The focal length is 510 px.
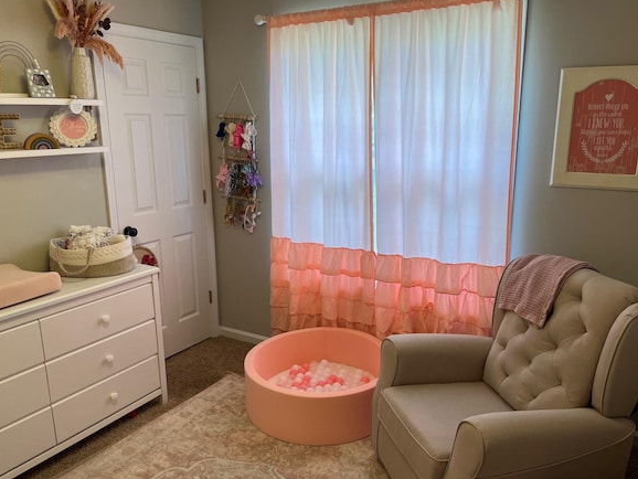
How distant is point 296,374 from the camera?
2.96 meters

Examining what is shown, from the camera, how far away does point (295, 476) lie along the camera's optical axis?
7.63 feet

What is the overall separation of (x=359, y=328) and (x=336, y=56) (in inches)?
63.1

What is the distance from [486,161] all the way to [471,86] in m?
0.38

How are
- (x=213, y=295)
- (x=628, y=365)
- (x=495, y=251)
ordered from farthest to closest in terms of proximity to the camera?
1. (x=213, y=295)
2. (x=495, y=251)
3. (x=628, y=365)

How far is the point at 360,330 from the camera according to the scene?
10.3 ft

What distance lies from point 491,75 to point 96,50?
81.1 inches

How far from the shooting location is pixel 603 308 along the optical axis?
1.87 meters

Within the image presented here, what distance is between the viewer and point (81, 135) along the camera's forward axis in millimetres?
2753

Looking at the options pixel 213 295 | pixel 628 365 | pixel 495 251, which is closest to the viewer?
pixel 628 365

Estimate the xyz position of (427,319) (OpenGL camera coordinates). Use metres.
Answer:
(0.62, -0.45, -2.86)

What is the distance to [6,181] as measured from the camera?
2.53 m

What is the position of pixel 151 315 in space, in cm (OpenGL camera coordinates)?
(-92, -42, -282)

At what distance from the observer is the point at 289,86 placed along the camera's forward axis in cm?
306

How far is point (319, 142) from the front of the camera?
3030 mm

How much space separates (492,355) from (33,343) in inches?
81.0

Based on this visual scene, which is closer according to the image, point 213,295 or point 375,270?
point 375,270

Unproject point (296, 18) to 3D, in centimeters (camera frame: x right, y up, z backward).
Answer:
(-13, 127, -294)

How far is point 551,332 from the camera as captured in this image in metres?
2.07

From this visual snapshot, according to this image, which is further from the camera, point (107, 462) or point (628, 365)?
point (107, 462)

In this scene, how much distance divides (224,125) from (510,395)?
2.43 m

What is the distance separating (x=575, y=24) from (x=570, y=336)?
141 centimetres

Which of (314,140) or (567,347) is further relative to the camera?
(314,140)
